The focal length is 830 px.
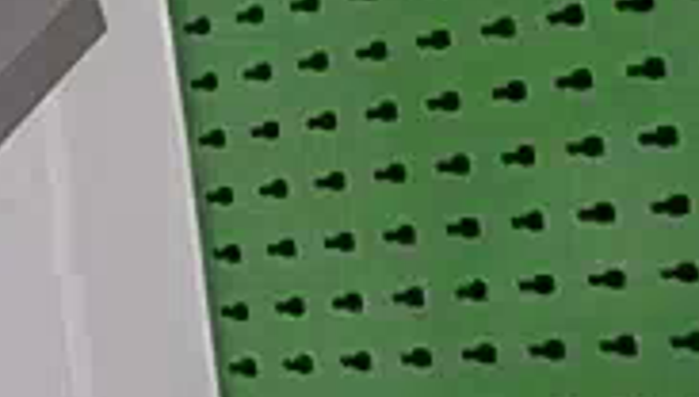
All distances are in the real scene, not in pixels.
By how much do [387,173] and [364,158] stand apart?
0.026 m

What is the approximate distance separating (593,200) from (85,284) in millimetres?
393

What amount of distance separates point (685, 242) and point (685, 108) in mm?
100

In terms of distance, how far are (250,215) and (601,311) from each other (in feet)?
0.968

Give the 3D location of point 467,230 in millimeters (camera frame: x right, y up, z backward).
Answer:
(95, -25, -703)

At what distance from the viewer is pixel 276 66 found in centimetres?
71.7

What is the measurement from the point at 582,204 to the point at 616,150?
0.048 metres

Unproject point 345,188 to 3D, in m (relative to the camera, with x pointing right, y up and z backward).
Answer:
(-0.005, 0.009, -0.708)

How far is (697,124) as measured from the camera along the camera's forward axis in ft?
2.115

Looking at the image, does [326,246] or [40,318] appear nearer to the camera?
[40,318]

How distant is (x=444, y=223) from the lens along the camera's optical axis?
0.693m

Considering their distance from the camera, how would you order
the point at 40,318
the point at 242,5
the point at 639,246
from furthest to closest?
the point at 242,5
the point at 639,246
the point at 40,318

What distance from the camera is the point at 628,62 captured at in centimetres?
65.1

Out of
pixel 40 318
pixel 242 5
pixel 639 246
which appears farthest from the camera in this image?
pixel 242 5

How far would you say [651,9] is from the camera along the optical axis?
0.659 m

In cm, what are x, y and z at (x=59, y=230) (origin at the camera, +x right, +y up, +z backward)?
(-21.8, -2.4, -60.0)

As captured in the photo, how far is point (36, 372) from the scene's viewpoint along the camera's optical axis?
58.7cm

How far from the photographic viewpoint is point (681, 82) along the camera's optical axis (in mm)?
645

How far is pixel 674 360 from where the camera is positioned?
65.8 cm

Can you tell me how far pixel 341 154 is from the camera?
70.9 centimetres

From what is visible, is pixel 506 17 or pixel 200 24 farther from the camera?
pixel 200 24

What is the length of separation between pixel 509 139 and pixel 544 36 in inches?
3.37
